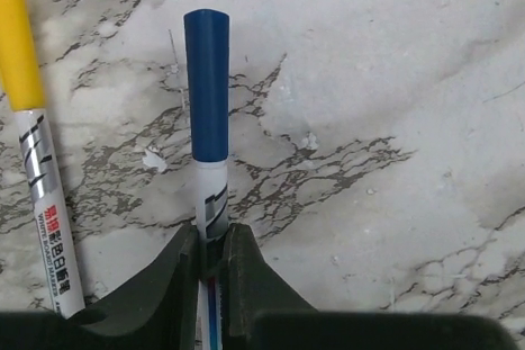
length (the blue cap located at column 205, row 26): 1.7 in
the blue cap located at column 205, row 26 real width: 0.4 in
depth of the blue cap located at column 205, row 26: 4.7 in
